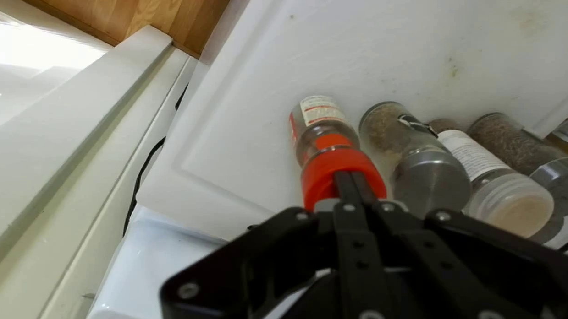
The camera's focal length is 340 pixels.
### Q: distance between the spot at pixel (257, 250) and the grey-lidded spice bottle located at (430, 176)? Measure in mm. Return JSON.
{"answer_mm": 132}

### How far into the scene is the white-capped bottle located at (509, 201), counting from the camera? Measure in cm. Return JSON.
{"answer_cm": 19.9}

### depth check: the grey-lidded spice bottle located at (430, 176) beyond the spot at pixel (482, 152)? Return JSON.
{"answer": false}

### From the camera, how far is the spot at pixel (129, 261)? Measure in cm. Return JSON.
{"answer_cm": 31.8}

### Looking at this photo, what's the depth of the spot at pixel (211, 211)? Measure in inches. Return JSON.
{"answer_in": 12.3}

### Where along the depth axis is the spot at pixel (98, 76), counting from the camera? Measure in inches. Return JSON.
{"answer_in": 26.1}

